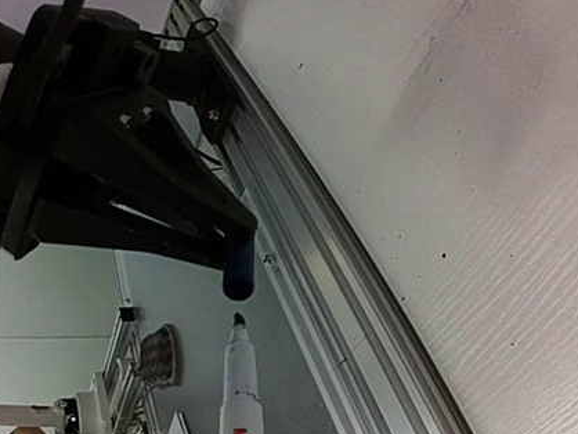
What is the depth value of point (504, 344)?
It's about 9.4 inches away.

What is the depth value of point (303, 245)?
It's about 15.4 inches away.

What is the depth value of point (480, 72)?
It's about 10.3 inches away.

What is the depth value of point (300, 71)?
It's about 16.9 inches away.

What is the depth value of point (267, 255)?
It's about 17.0 inches away.

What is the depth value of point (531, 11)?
It's about 9.0 inches away.

